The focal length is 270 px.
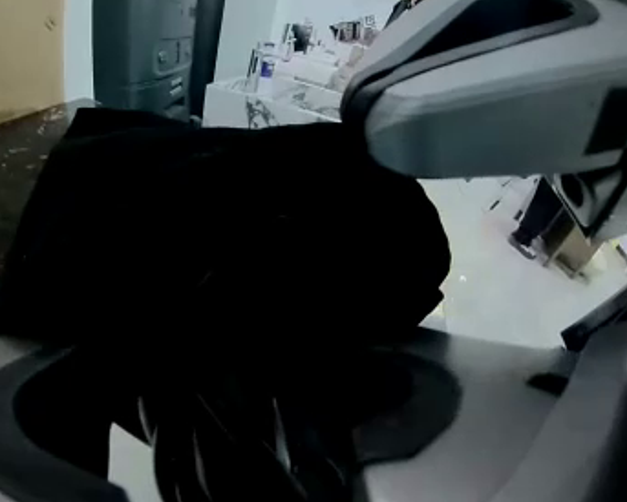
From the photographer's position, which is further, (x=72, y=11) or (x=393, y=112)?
(x=72, y=11)

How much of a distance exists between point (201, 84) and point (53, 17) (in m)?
1.080

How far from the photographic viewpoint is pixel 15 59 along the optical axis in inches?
5.39

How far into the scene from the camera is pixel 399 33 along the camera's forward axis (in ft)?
0.254

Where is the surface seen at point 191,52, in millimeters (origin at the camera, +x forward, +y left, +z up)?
(821, 442, 779)

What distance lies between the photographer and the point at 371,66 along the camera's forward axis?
0.230ft

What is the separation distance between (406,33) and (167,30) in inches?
38.44

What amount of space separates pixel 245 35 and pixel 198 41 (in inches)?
9.23

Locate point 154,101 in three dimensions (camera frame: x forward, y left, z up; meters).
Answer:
(0.734, 0.522, 0.503)

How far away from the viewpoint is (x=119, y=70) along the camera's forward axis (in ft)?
1.843

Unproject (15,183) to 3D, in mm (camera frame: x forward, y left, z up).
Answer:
(135, 237, 41)

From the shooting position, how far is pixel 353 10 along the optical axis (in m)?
3.812

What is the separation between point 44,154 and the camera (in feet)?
0.558

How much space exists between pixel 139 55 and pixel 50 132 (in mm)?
634

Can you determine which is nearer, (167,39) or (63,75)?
(63,75)

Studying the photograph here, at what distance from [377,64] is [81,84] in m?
0.711

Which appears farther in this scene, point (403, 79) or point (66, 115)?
point (66, 115)

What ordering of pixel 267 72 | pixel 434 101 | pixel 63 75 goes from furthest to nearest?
pixel 267 72, pixel 63 75, pixel 434 101

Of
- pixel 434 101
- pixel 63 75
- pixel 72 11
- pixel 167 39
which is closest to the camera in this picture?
pixel 434 101

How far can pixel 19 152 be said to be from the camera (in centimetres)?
15.6

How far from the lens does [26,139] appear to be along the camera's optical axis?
0.171 metres

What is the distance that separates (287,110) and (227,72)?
0.654 meters

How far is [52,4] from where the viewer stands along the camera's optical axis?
0.135 m
